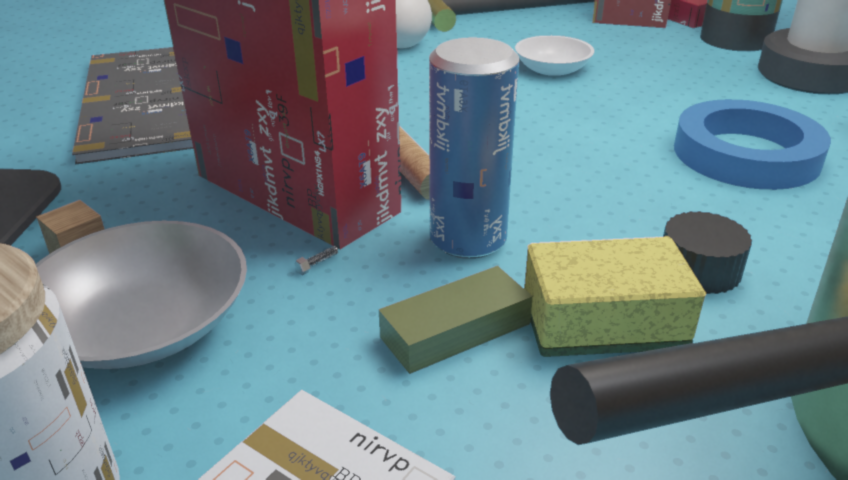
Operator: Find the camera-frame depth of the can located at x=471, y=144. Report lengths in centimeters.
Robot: ~44.2 centimeters
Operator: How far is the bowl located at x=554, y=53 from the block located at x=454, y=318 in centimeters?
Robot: ~46.4 centimeters
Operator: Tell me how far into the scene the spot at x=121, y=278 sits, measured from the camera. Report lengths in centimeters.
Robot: ~46.6 centimeters
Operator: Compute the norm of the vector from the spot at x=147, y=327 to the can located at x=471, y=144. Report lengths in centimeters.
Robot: ~21.7 centimeters
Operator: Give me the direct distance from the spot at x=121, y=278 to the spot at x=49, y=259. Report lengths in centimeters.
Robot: ~4.2 centimeters
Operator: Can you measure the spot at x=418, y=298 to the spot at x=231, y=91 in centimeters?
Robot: ~20.1 centimeters
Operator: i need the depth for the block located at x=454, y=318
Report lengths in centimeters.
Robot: ~41.1 centimeters
